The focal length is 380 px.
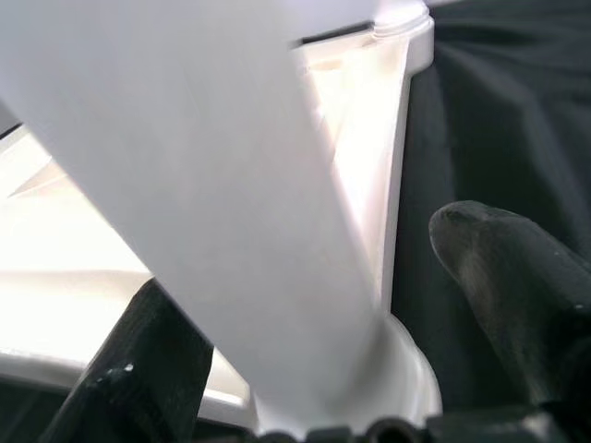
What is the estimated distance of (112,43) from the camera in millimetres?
73

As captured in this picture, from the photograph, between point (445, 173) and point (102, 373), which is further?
point (445, 173)

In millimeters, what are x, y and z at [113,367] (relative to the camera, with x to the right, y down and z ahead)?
(-30, 24, 60)

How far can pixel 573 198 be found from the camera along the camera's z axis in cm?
22.2

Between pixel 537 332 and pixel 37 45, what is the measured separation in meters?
0.109

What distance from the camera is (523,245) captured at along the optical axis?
7.0cm

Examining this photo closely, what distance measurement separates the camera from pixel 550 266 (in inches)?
2.53

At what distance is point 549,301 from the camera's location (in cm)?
6.1

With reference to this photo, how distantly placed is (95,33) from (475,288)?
0.092m

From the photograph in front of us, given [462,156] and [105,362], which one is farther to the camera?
[462,156]

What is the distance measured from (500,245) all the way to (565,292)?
0.015 m

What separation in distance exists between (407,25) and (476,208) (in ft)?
1.243

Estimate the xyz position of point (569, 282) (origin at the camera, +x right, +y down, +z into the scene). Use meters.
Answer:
(0.044, 0.011, 0.060)

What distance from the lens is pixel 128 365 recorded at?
6.1cm

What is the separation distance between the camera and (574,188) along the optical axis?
0.229 m

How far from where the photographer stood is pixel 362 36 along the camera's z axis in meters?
0.428
